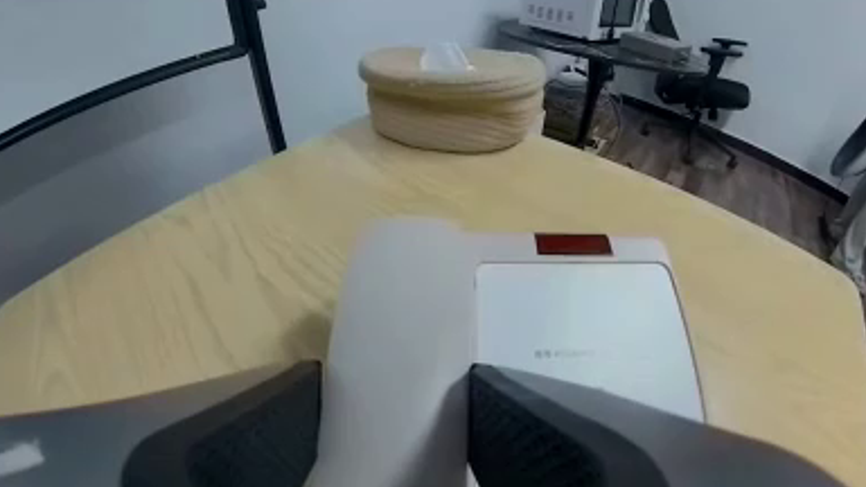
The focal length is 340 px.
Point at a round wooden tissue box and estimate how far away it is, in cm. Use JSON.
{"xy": [454, 98], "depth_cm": 32.0}
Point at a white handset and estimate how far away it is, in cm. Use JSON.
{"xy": [407, 319], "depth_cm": 10.7}
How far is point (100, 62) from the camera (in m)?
0.32
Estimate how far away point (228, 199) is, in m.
0.32
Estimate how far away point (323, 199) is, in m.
0.31
